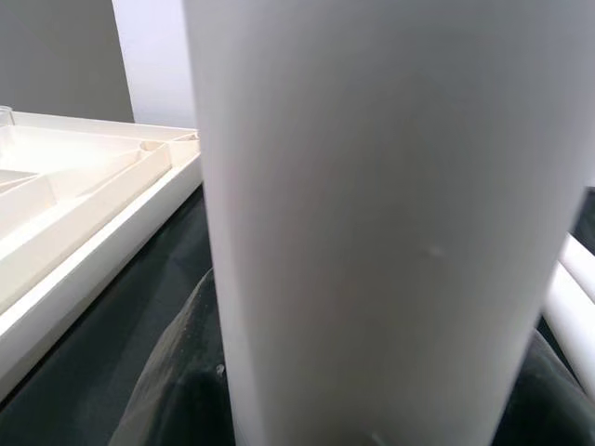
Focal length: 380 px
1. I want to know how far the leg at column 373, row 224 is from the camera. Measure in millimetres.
49 millimeters
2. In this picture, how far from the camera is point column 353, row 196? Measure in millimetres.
48 millimeters
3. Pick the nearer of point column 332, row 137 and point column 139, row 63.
point column 332, row 137
